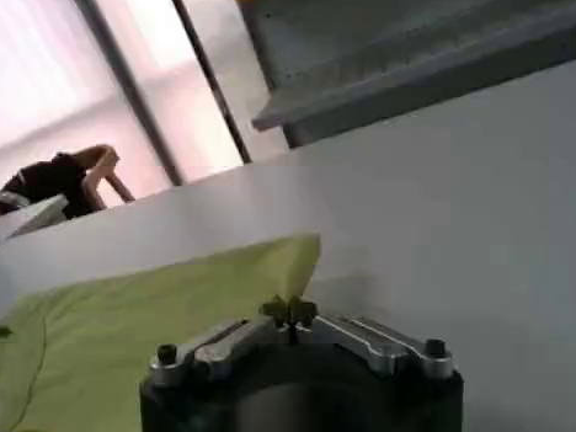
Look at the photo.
From the lens, the spot at pixel <341, 10> is about 126 centimeters away.
A string stretched from the spot at pixel <232, 36> to the spot at pixel <341, 10> would measure 47 centimeters.
Along the optical axis, the spot at pixel <232, 36> is offset behind the spot at pixel <345, 268> by 125 centimeters.
The z-distance from the camera to the spot at pixel <547, 32> is 87 centimeters.
The segment joining the spot at pixel <556, 121> and the spot at pixel <345, 268> has a length of 23 centimeters.
The spot at pixel <97, 38> is at a depth of 168 centimeters.
